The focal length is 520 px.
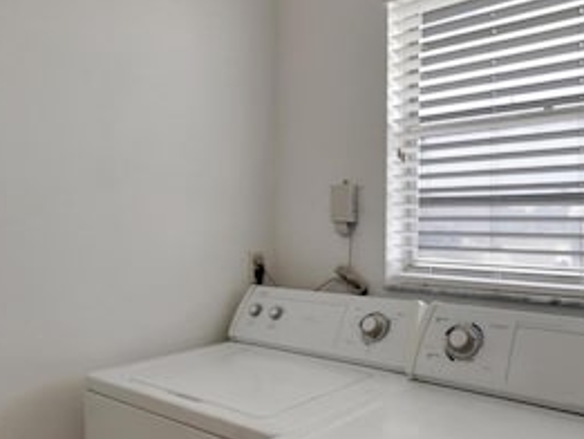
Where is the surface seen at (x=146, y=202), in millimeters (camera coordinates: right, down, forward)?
(-447, -57, 1673)

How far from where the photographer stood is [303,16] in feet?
6.46

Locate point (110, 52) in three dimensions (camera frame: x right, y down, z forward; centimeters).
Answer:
(-53, -50, 158)

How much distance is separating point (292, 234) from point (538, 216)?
0.90 meters

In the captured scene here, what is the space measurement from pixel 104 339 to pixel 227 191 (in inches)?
25.1

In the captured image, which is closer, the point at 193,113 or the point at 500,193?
the point at 500,193

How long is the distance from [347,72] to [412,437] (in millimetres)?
1251

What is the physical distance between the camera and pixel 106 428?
1372 mm

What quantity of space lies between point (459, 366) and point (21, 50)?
1380 millimetres

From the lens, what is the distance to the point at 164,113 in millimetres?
1711

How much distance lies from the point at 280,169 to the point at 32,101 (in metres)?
0.90

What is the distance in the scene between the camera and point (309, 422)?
1.06 m

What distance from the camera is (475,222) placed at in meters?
1.53

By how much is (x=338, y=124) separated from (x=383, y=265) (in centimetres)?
53

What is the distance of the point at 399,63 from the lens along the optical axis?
5.61 ft

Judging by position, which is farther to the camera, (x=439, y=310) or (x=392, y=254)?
(x=392, y=254)

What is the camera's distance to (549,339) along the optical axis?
116 centimetres

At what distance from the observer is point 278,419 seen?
1.08 meters

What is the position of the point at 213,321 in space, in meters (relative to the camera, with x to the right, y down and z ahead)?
(-0.26, 0.35, 1.86)

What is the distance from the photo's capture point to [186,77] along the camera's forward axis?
1770 mm

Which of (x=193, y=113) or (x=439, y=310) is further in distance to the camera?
(x=193, y=113)
